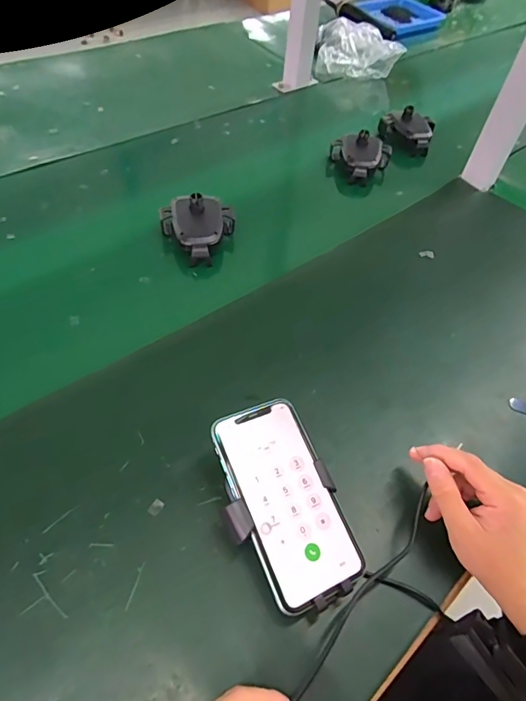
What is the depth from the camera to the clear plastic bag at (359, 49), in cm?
93.7
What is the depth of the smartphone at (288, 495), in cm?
33.9
